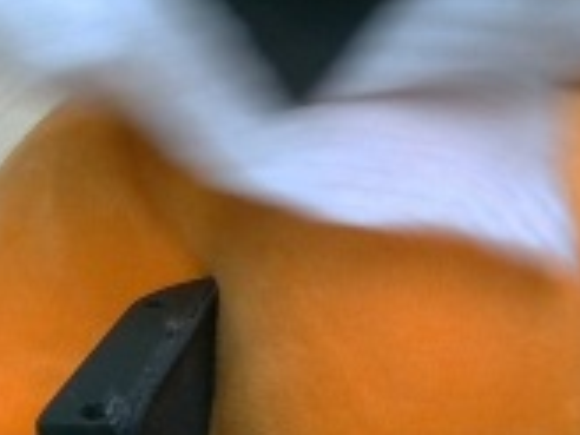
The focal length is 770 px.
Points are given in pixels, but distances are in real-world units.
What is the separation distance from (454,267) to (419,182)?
0.01 m

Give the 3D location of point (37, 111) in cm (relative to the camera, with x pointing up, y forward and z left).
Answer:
(3.6, 28.0, 8.6)

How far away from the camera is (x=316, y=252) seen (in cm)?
8.4

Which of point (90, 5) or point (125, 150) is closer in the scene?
point (90, 5)

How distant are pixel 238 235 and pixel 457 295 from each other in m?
0.03

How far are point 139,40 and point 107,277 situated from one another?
0.098 feet

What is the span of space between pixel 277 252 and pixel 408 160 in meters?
0.02

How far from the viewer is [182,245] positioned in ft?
0.31

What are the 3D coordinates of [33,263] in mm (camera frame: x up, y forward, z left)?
(-6, 94, 30)

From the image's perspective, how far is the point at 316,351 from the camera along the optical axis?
3.20 inches

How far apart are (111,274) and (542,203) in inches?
2.01

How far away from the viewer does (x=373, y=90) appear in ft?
0.30

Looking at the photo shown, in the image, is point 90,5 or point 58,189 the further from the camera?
point 58,189

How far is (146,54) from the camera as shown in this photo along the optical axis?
3.09 inches

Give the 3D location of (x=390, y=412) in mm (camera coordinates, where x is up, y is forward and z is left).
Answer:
(-20, 78, -11)

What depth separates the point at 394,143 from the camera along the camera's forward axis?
0.09m

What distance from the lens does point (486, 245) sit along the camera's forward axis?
3.21 inches

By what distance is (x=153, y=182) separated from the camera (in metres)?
0.10

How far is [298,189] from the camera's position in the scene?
9.0cm

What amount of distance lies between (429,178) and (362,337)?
19mm
